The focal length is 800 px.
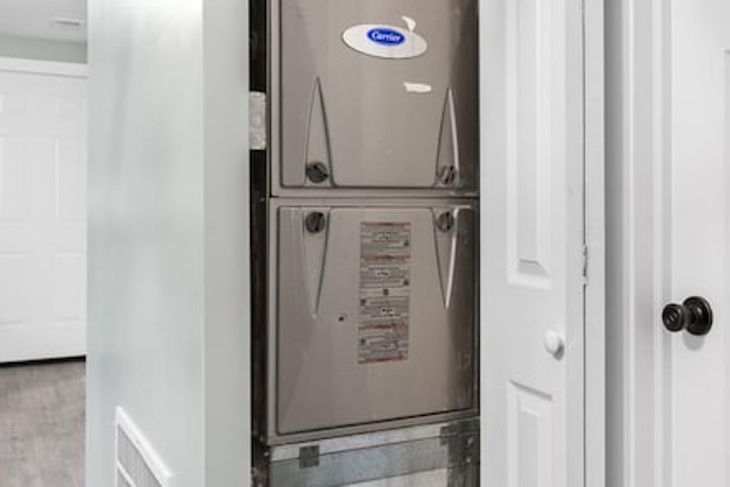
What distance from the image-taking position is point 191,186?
1.56m

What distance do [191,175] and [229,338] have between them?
320mm

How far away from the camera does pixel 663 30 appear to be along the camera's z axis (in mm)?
1183

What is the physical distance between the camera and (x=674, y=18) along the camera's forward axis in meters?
1.17

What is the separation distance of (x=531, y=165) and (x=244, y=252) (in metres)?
0.57

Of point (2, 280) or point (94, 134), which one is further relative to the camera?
point (2, 280)

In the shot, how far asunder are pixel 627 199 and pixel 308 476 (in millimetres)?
894

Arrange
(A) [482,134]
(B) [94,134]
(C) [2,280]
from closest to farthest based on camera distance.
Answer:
(A) [482,134] → (B) [94,134] → (C) [2,280]

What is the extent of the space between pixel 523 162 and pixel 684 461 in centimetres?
55

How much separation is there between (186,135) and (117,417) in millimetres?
1049

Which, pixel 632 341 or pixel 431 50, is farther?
pixel 431 50

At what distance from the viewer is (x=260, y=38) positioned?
5.38 ft

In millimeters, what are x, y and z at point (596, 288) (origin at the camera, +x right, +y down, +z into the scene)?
(362, 71, 1236)

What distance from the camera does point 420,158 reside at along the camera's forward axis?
1.76 meters

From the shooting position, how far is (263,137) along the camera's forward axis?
1.61 metres

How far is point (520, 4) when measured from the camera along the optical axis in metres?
1.40

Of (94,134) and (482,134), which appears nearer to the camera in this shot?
(482,134)

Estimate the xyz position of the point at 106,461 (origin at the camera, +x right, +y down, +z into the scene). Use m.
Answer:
(-0.78, 0.66, 2.51)

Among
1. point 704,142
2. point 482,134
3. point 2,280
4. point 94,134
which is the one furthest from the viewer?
point 2,280

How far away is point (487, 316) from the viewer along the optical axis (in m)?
1.53

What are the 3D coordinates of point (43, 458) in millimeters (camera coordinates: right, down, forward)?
(-1556, 1039, 4042)

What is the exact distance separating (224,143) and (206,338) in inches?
14.2

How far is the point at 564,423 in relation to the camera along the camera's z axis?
1281mm
